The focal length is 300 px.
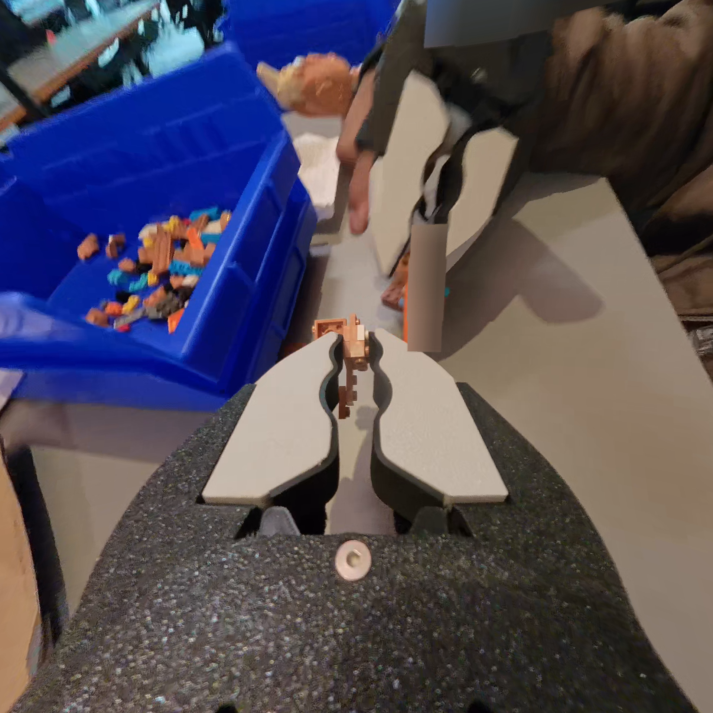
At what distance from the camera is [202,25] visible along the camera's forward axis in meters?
2.940

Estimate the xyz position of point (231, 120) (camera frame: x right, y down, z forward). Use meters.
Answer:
(-0.094, -0.177, 0.225)

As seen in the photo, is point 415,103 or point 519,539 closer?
point 519,539

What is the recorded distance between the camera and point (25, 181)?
0.970 feet

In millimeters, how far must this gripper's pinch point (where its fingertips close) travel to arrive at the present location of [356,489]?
104

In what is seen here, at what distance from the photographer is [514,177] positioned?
6.47 inches

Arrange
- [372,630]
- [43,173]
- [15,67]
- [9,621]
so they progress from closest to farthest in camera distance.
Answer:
[372,630], [9,621], [43,173], [15,67]

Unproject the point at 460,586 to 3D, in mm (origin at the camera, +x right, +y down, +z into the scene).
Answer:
(16, 36, 47)

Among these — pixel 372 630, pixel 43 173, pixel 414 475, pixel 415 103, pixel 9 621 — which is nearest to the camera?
pixel 372 630

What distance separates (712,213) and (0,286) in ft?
1.973

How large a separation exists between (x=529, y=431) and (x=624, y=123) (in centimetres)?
27.8

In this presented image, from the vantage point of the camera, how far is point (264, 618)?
1.71 inches

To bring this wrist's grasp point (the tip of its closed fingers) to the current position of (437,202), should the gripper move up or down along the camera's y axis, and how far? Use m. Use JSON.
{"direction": "up", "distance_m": 0.093}

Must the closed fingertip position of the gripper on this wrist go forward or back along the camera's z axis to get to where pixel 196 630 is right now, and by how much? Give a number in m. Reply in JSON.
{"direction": "back", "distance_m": 0.102}

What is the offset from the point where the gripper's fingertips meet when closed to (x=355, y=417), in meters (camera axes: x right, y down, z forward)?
(0.000, 0.053, 0.068)

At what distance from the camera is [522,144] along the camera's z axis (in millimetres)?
162

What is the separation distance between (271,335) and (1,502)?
0.768ft

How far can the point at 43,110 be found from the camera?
500 millimetres

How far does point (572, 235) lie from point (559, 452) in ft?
0.614

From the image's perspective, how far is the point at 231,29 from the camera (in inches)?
21.35

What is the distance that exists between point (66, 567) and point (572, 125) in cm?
50.5

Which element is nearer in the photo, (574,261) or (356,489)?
(356,489)

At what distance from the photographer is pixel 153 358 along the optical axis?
13.1cm

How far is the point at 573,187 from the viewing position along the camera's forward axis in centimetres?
27.9

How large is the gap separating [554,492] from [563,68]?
312 millimetres

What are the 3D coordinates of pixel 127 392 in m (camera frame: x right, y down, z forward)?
(-0.149, 0.023, 0.194)

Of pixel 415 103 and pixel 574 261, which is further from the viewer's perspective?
pixel 574 261
